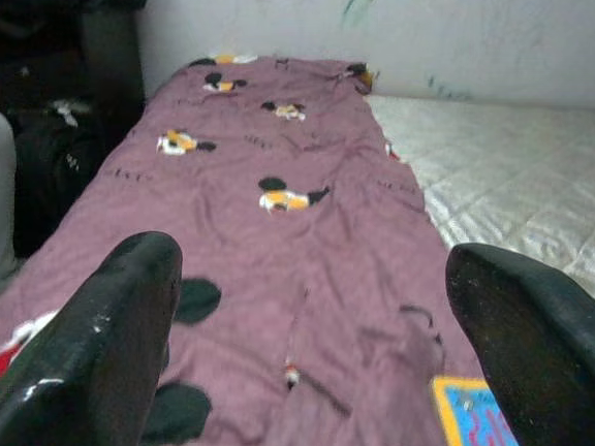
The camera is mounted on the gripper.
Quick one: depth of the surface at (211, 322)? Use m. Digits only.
0.472

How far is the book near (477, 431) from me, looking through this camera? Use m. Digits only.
0.385

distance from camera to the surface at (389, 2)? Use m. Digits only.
1.282

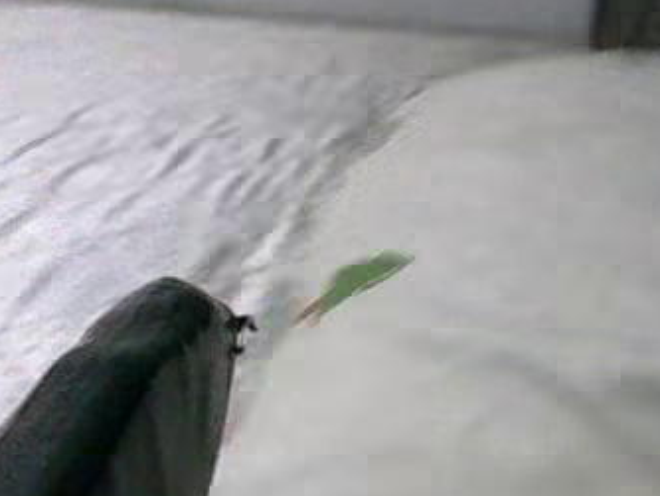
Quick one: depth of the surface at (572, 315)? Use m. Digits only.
0.238

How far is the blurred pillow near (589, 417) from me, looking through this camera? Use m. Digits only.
0.208

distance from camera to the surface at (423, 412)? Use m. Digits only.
0.233

